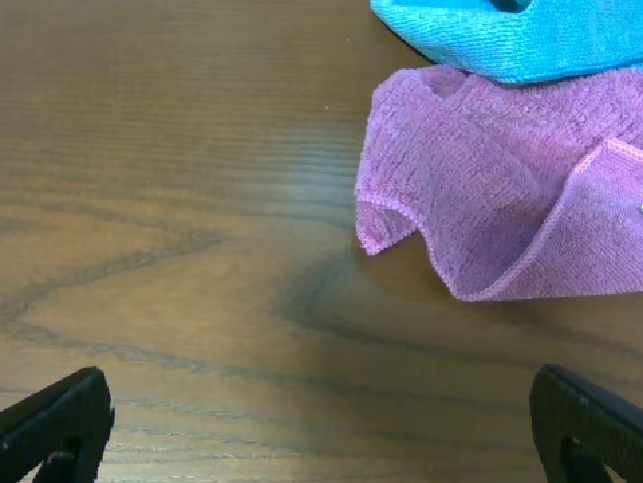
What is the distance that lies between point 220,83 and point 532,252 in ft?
0.643

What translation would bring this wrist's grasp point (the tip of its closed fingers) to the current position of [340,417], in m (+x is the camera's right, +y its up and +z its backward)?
(0.010, -0.043, -0.096)

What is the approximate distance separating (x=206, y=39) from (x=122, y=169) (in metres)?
0.103

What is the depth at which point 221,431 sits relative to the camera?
0.188 metres

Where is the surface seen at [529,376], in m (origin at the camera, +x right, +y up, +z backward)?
(0.095, -0.062, -0.200)

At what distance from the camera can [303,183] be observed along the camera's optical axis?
23.5cm

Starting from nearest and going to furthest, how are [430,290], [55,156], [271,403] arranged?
[271,403], [430,290], [55,156]

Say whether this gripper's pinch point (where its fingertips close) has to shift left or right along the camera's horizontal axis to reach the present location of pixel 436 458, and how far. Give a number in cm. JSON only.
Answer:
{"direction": "right", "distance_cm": 5.1}

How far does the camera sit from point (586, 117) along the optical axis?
22.7cm

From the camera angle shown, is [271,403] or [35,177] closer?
[271,403]

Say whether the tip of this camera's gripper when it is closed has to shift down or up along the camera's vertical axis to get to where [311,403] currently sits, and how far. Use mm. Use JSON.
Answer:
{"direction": "down", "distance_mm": 37}

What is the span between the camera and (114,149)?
0.789 ft

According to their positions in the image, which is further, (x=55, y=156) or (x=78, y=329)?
(x=55, y=156)

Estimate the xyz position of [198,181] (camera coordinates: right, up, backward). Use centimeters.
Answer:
(-6.6, 3.2, -23.4)

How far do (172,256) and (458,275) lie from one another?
5.51 inches

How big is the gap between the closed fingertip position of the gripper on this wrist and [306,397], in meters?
0.105

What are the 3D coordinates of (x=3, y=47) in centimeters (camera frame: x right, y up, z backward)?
(-20.1, 12.2, -26.7)

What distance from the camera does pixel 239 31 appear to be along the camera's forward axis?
0.276 metres

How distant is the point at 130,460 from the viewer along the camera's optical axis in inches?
7.18

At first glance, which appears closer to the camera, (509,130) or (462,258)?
(462,258)

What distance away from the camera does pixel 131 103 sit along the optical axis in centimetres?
25.2

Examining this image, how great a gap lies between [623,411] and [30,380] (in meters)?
0.222

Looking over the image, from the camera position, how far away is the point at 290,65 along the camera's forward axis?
266 mm

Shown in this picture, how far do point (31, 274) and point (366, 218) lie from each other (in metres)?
0.168

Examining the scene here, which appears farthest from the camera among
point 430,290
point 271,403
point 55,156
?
point 55,156

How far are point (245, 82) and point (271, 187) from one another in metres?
0.074

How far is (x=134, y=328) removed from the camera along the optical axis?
20.4 centimetres
